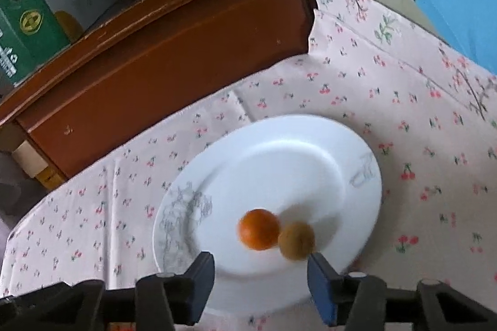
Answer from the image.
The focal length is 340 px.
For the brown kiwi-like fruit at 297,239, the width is 26 millimetres.
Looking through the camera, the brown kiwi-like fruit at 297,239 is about 232 millimetres away.
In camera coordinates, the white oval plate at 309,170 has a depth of 291 millimetres.
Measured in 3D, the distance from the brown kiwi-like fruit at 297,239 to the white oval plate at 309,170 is 80 millimetres.
